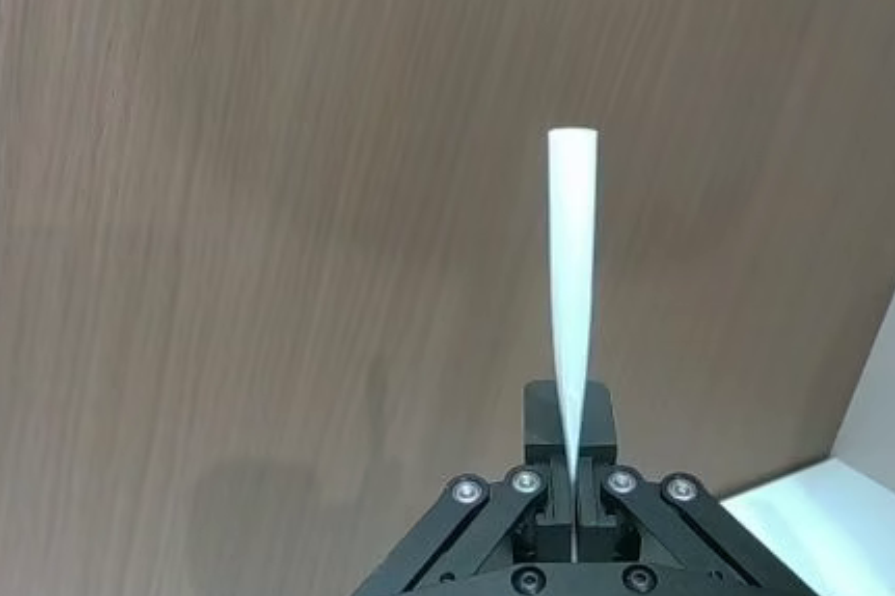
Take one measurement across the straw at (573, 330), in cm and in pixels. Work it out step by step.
Physical span ≈ 7.3 cm
Edges: (573, 127), (573, 503)
Apparent span = 503 - 127 = 376 px
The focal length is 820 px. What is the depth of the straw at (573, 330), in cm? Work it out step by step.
Depth = focal length × physical span / apparent span = 820 × 7.3 / 376 = 15.9 cm
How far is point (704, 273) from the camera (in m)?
0.51
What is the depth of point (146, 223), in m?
0.27
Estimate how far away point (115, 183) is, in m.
0.25
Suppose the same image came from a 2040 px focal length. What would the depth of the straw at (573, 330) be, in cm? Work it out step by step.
Depth = focal length × physical span / apparent span = 2040 × 7.3 / 376 = 39.6 cm
